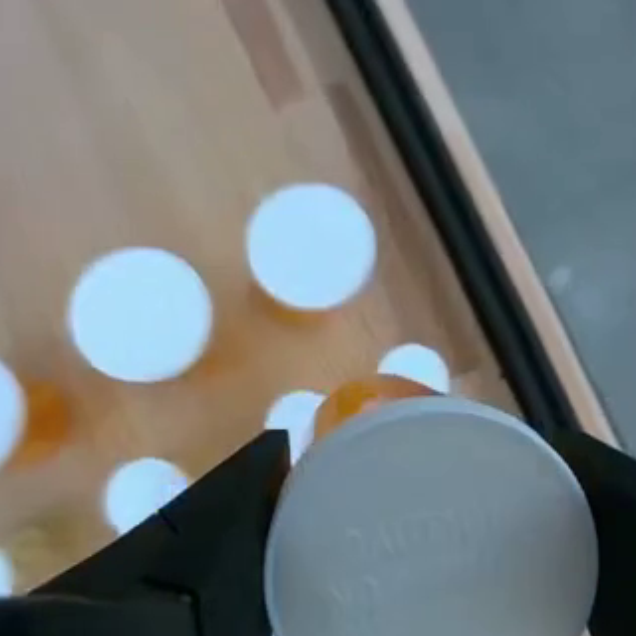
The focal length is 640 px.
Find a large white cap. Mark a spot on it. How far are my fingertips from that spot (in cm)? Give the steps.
Where the fingertips would meet: pixel (440, 465), depth ≈ 10.9 cm
Large white cap: pixel (432, 567), depth ≈ 8.0 cm
Forward = object depth - fingertip depth = 8.0 - 10.9 = -2.9 cm
Right of the fingertips ≈ -0.4 cm
Down from the fingertips ≈ 0.8 cm
Total distance = √(forward² + right² + down²) = √((-2.9)² + (-0.4)² + 0.8²) = 3.0 cm
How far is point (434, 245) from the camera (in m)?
0.352
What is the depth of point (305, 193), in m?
0.226
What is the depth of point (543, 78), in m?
1.401
